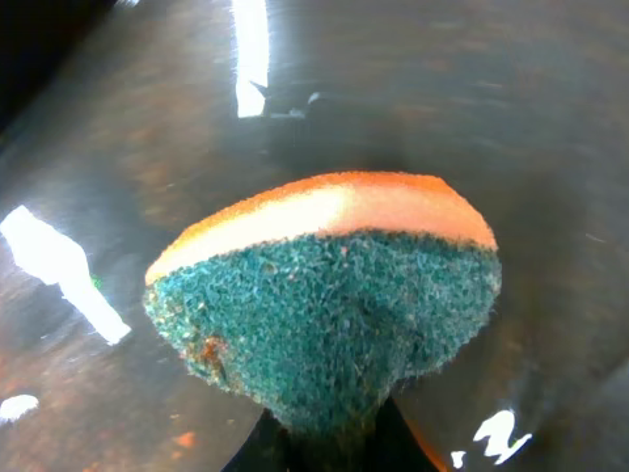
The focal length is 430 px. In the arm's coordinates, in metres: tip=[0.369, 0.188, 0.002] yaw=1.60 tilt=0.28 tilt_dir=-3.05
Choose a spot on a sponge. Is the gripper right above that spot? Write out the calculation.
Sponge: pixel (321, 294)
Going straight down, the gripper lands at: (330, 387)
Gap right in the image ≈ -0.001 m
Gap up in the image ≈ 0.030 m
Image right, in the arm's axes = (cos(yaw), sin(yaw)) = (cos(1.60), sin(1.60)) = (-0.029, 1.000)
Image up, in the arm's axes = (-sin(yaw), cos(yaw)) = (-1.000, -0.029)
Move = gap right * image right + gap up * image up = -0.001 * (-0.029, 1.000) + 0.030 * (-1.000, -0.029) = (-0.030, -0.002) m
Goal = tip + move = (0.369, 0.188) + (-0.030, -0.002) = (0.339, 0.186) m
Length of the move = sqrt((-0.030)^2 + (-0.002)^2) = 0.030 m
Lined up (within 0.02 m)? 0.030 >= 0.02, so no
